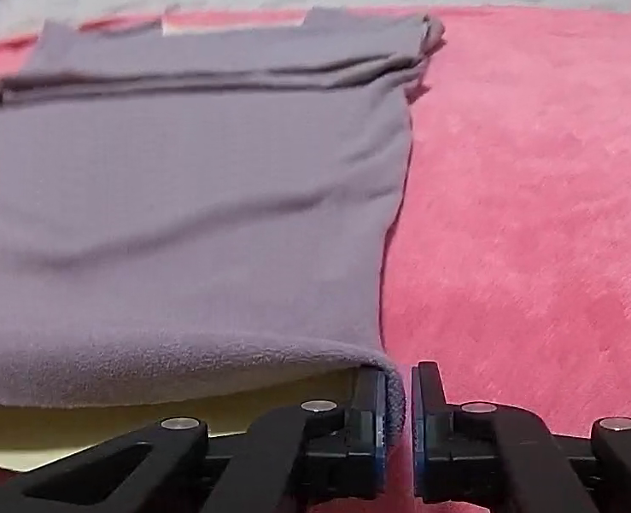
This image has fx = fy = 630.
**Question:** How far away does the spot at [250, 151] sit from the point where this was shot (cm)? Number only.
**Answer:** 35.1

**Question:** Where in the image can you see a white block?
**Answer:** no white block visible

**Question:** Give the pixel coordinates of the pink blanket.
**Answer:** [603, 237]

**Question:** what depth is the purple garment at pixel [150, 195] at
Give it in cm. Number only.
**Answer:** 32.1

